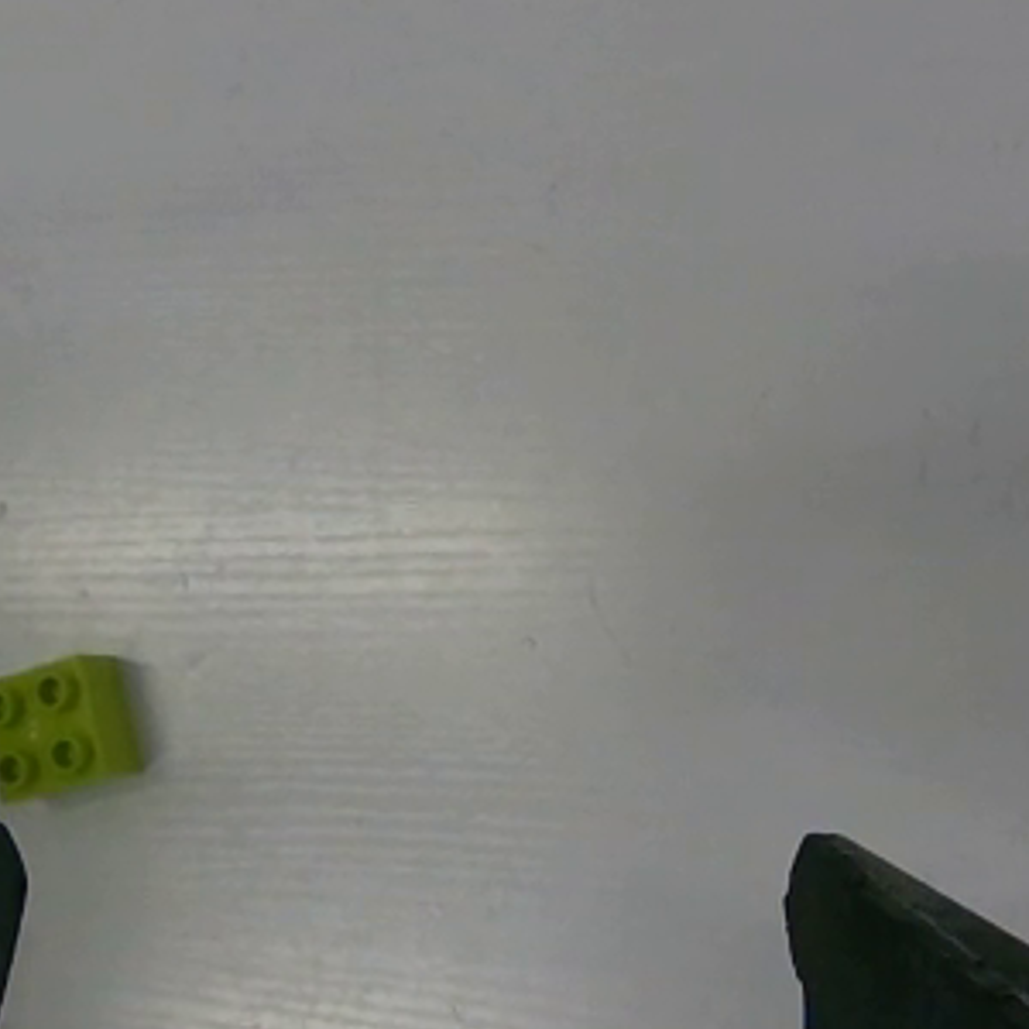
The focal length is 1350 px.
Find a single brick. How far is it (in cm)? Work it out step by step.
Position in the image: (60, 722)
Opposite edges: (47, 665), (78, 788)
Size in the image = sqrt((78 - 47)^2 + (788 - 665)^2) = 127 px
Physical size ≈ 3.2 cm
Depth = focal length * physical size / size in the image = 1350 * 3.2 / 127 = 34.0 cm
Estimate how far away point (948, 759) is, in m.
0.30
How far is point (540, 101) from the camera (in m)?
0.32
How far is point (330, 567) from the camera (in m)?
0.34
